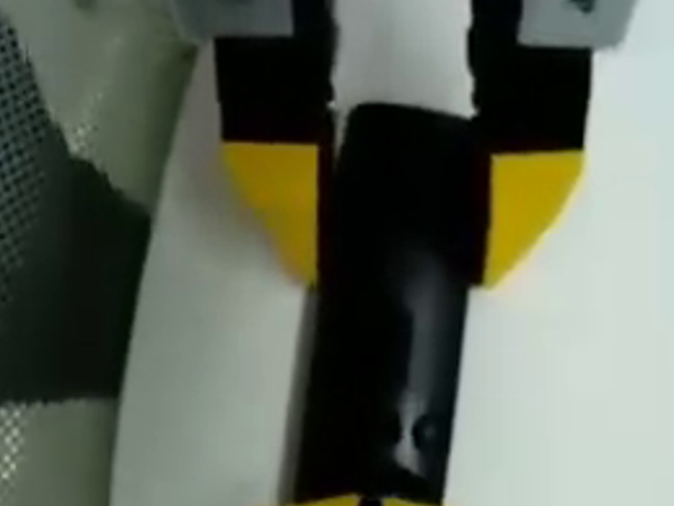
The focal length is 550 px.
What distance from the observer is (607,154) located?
0.15m

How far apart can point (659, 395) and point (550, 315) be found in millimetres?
44

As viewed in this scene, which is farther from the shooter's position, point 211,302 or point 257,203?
point 211,302

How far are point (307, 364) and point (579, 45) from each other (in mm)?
104

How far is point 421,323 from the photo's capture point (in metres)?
0.13

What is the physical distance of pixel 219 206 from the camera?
15.7 cm

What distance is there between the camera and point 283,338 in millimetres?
149

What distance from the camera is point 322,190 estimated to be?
126mm

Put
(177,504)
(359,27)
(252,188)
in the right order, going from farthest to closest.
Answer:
(359,27)
(177,504)
(252,188)

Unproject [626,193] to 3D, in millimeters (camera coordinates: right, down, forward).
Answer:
(89, -18, 152)

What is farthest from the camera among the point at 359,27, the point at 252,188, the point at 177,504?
the point at 359,27

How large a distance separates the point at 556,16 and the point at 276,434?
122 mm

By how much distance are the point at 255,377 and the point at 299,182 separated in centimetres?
5.9

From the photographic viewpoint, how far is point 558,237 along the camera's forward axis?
15.1 centimetres

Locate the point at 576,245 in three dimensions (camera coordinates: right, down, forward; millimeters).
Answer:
(70, -2, 150)

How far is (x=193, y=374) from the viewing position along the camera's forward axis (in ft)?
0.48

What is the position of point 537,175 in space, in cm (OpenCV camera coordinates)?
(4.3, -1.6, 11.1)

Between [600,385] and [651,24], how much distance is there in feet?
0.42

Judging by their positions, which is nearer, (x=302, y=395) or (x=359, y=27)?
(x=302, y=395)

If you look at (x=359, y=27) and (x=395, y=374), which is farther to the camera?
(x=359, y=27)

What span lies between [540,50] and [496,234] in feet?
0.15

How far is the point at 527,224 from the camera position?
0.395 feet

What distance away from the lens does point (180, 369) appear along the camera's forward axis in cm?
14.8
